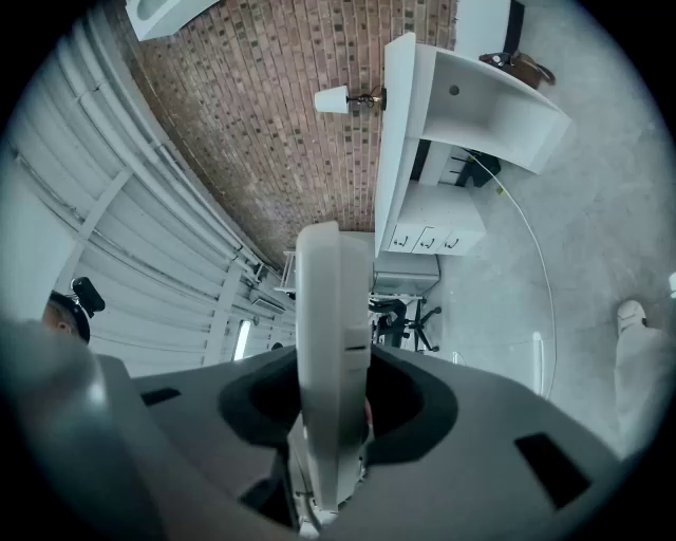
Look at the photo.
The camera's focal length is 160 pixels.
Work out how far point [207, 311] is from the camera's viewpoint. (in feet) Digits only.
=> 6.0
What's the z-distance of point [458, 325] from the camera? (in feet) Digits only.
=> 3.5
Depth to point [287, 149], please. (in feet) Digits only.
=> 3.3
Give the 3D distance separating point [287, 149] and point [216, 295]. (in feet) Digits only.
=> 7.0
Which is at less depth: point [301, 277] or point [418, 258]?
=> point [301, 277]
